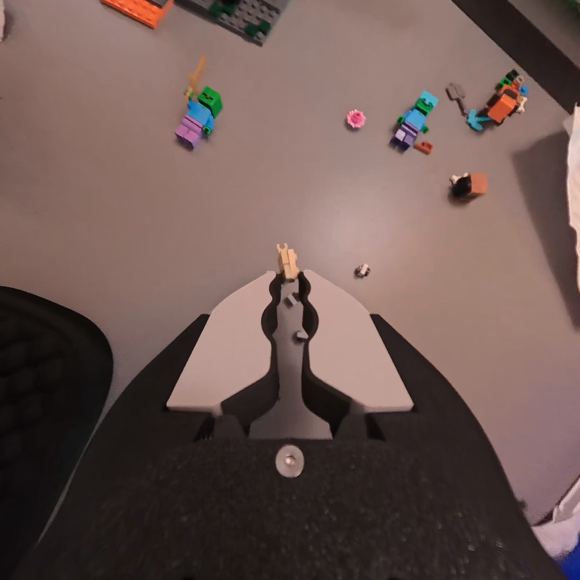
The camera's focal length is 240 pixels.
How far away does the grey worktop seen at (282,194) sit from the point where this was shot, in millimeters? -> The camera is 191 millimeters from the grey worktop seen at (282,194).
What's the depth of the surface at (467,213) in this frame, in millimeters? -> It's roughly 204 millimeters from the lens.
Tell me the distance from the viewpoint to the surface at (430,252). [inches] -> It's 7.8 inches away.
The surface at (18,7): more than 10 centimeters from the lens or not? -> Yes
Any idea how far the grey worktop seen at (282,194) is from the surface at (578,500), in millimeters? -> They're about 325 millimeters apart.
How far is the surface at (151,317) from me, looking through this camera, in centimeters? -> The surface at (151,317) sits about 17.1 centimeters away.
